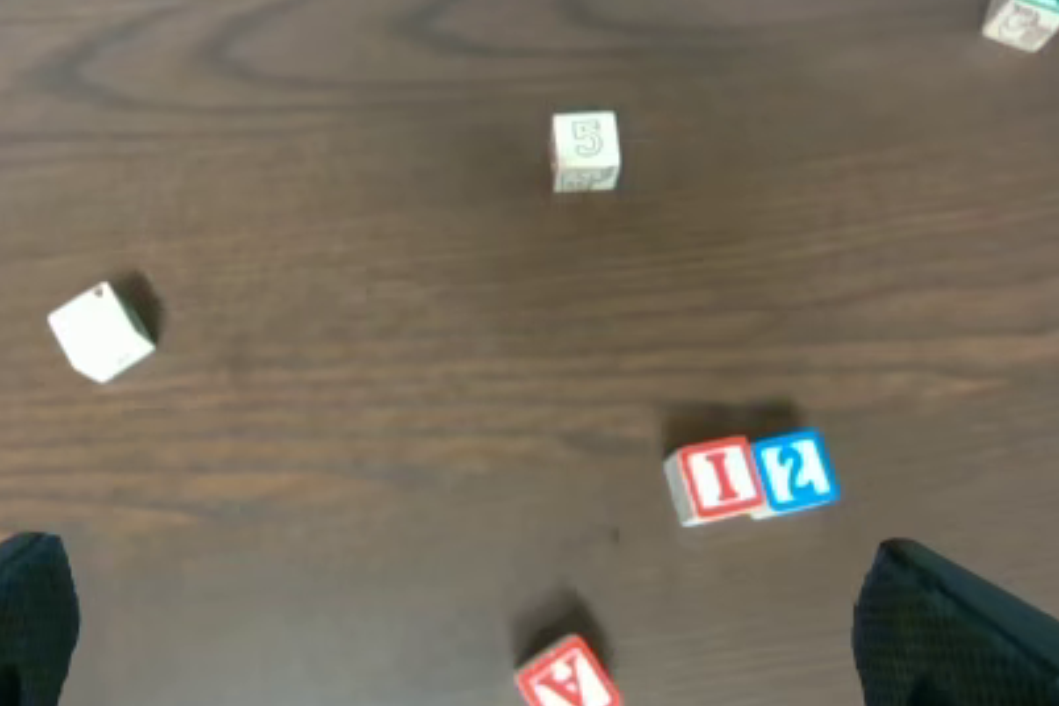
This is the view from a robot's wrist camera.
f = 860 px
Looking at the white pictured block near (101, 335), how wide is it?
1.4 inches.
